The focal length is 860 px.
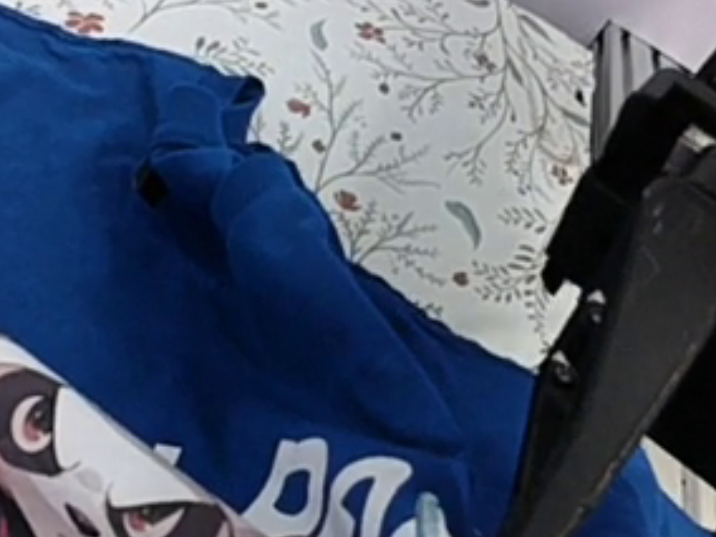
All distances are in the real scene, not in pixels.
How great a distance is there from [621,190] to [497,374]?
156 millimetres

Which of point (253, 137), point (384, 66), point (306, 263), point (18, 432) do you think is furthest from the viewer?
point (384, 66)

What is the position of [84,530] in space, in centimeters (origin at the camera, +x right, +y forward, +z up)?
(-6.0, 17.7, -5.7)

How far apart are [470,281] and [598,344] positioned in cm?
22.6

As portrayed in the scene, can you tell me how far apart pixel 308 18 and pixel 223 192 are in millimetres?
194

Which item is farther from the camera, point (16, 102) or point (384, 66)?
point (384, 66)

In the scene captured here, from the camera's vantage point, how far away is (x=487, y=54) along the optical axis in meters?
0.50

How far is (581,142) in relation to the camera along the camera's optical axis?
0.48 metres

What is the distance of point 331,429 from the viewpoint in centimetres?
25.1

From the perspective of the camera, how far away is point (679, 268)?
131 mm

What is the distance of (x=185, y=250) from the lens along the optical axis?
11.42 inches

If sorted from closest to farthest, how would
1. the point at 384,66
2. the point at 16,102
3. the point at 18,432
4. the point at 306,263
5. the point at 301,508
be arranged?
the point at 18,432 < the point at 301,508 < the point at 306,263 < the point at 16,102 < the point at 384,66

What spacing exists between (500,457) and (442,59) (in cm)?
26.6

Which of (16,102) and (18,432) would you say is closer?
(18,432)

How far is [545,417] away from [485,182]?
28.4 cm

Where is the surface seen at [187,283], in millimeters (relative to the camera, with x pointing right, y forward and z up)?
(-57, 283, -5)

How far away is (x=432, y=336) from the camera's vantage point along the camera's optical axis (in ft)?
1.01

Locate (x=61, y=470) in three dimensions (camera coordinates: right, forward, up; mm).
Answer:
(-64, 176, -43)

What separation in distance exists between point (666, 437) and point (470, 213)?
226mm

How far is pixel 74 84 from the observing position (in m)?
0.32

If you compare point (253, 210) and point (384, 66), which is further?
point (384, 66)

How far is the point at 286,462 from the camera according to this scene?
0.24 m

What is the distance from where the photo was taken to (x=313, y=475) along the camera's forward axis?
237 mm
